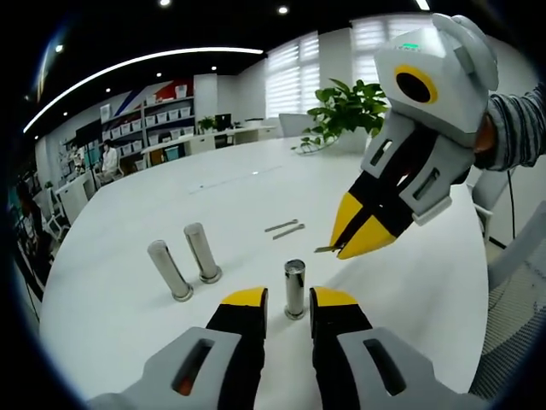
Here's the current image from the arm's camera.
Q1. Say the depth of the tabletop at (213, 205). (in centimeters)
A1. 33.3 centimeters.

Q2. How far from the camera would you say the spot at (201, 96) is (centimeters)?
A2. 408.1 centimeters.

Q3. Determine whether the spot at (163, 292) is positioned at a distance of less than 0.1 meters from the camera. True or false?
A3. False.

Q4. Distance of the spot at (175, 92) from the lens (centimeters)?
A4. 358.5 centimeters.

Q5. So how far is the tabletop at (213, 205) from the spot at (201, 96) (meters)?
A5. 5.435 meters.

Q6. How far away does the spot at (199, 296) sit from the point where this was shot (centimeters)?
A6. 15.4 centimeters.

